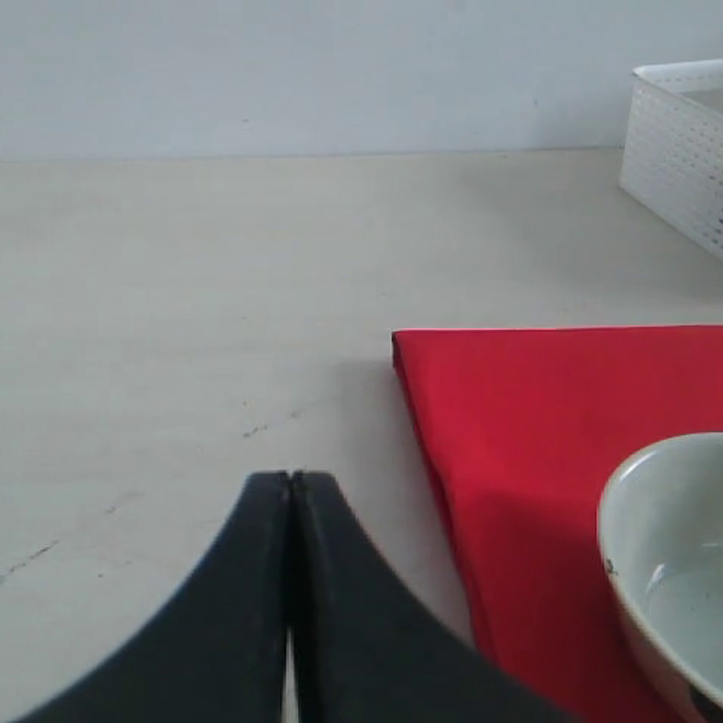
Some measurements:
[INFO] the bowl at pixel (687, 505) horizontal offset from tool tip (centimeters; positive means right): 15
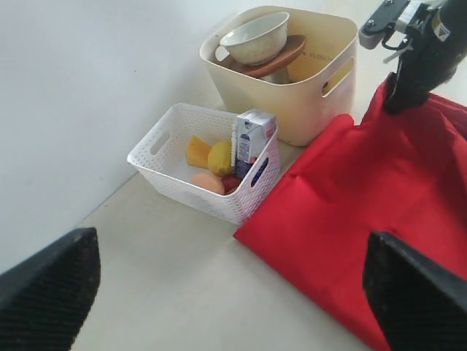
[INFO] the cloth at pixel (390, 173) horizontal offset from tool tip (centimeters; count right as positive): 22
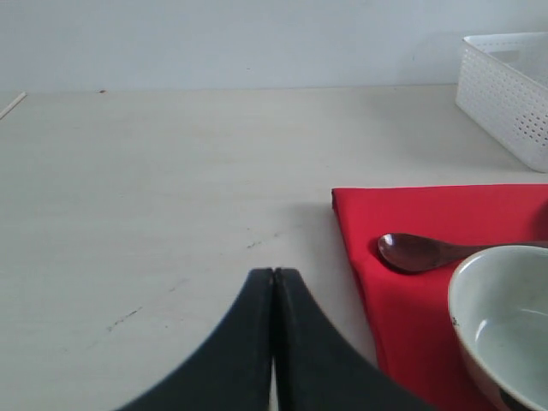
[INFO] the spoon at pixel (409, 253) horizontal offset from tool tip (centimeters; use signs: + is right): 11
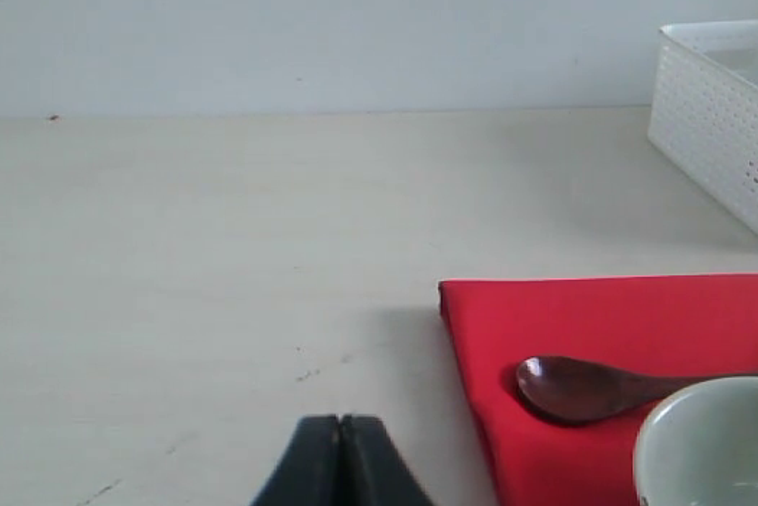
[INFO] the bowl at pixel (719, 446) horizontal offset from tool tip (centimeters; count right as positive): 15
